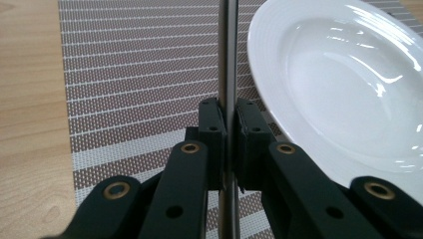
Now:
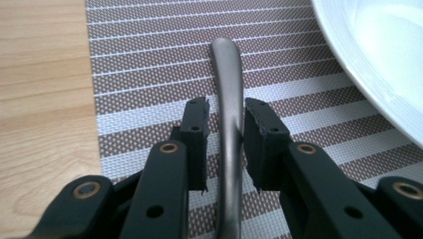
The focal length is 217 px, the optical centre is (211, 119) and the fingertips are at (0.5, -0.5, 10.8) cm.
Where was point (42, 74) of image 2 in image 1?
[22, 118]
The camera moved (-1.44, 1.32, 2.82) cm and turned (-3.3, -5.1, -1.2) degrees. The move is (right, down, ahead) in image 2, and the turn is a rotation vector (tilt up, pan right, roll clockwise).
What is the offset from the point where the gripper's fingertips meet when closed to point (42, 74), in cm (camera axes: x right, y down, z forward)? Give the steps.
Same point in image 1: (22, 118)
Lens distortion: small
With the camera's turn undone = (22, 118) rotated by (3.3, 5.1, 1.2) degrees = (53, 102)
Disparity in y = 102 - 74 = 28 px
Pixels from centre = 102 - 119 = -17 px
Depth = (focal length * move down - pixels from centre * move ahead) / disparity = (217 * 1.32 - (-17) * 2.82) / 28 = (286.44 - (-47.94)) / 28 = 334.38 / 28 = 11.9 cm
Right of the camera = (x - centre x) * depth / focal length = (42 - 211) * 11.9 / 217 = -9.3 cm
Down from the camera = (y - centre y) * depth / focal length = (74 - 119) * 11.9 / 217 = -2.5 cm
From the fingertips = (right, down, depth) - fingertips = (-9.3, -2.5, 11.9) - (0.5, -0.5, 10.8) = (-9.8, -2.0, 1.1) cm
Between the fingers? no
